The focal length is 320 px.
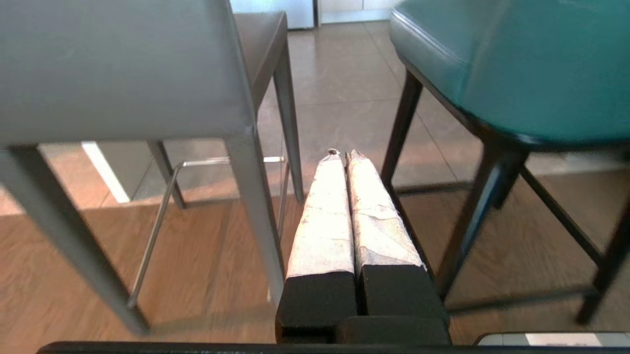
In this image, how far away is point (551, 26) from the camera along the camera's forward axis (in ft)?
0.880

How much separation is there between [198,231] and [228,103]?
71.0 centimetres

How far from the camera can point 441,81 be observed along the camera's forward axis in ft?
1.370

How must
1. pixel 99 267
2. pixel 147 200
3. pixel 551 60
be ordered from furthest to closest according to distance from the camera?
pixel 147 200, pixel 99 267, pixel 551 60

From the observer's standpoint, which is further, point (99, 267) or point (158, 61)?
point (99, 267)

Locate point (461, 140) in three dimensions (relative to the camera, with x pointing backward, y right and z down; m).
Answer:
(-1.253, 0.565, -0.168)

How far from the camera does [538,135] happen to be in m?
0.340

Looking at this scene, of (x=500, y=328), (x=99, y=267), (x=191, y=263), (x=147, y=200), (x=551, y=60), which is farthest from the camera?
(x=147, y=200)

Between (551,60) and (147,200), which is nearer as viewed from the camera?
(551,60)

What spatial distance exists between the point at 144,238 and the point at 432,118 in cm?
118.9

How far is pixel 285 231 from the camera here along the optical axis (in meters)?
0.968

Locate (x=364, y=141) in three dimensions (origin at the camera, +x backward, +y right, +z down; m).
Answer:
(-1.274, 0.185, -0.164)

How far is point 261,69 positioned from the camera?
1.481 ft

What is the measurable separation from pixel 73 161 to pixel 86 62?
120.1 centimetres

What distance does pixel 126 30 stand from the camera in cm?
29.8

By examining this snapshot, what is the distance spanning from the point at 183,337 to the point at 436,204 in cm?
80.3

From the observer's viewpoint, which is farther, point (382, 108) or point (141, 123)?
point (382, 108)

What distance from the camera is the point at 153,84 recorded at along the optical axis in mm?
335

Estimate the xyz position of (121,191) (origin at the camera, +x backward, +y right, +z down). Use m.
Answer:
(-1.031, -0.645, 0.026)

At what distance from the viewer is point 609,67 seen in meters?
0.266

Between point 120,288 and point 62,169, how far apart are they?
879mm

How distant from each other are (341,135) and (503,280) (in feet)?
2.529

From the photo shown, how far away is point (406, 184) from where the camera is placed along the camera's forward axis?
108.2 centimetres
